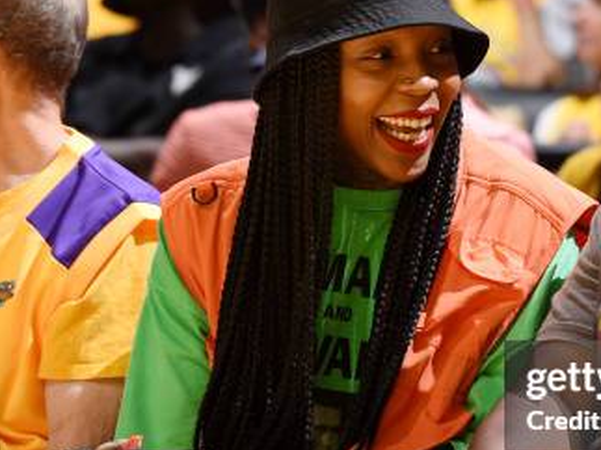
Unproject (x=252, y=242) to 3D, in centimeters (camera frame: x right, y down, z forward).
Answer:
(-9, 3, 578)

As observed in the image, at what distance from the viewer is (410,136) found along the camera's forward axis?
18.9 feet

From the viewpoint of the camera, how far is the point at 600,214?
553 cm

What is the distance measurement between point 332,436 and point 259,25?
3802 mm

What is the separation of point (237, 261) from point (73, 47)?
3.49 feet

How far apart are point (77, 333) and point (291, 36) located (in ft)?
2.53

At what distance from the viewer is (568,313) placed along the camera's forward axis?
5412mm

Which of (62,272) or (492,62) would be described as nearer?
(62,272)

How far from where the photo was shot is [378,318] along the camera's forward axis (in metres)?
5.70

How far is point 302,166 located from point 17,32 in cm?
103

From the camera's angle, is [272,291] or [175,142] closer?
[272,291]

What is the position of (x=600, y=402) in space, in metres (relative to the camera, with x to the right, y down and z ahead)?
(0.50, 0.30, 5.35)

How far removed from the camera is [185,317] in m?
5.86

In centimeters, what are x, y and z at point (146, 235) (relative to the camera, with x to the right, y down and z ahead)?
(-30, 2, 630)

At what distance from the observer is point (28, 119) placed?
6.57 m

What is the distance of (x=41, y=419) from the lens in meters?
6.21

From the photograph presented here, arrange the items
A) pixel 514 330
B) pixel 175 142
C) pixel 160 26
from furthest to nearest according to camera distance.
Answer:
pixel 160 26 > pixel 175 142 > pixel 514 330

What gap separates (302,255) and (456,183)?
0.34m

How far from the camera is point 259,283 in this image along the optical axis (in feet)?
18.9

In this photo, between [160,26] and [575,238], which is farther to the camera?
[160,26]

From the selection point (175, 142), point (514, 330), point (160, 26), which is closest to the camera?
point (514, 330)

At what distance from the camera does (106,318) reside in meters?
6.13

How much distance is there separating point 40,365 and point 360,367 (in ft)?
2.46
